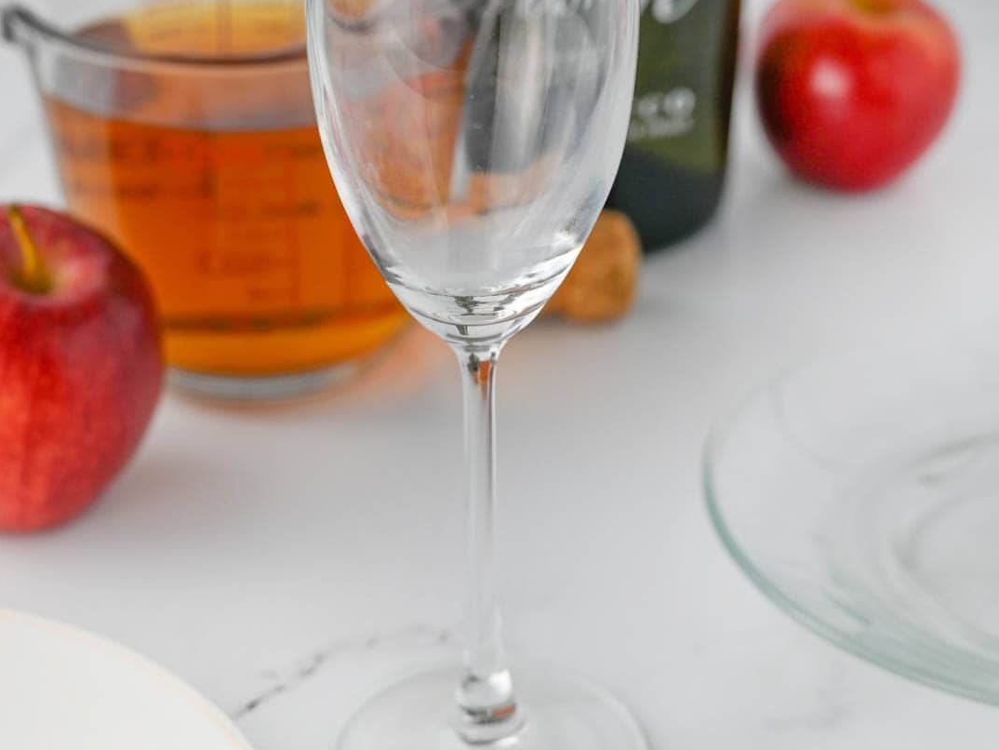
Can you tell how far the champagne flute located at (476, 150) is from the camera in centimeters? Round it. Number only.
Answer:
55
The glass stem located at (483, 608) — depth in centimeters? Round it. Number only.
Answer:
60
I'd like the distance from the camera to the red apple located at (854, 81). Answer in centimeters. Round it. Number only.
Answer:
84
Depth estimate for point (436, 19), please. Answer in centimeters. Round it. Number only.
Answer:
55
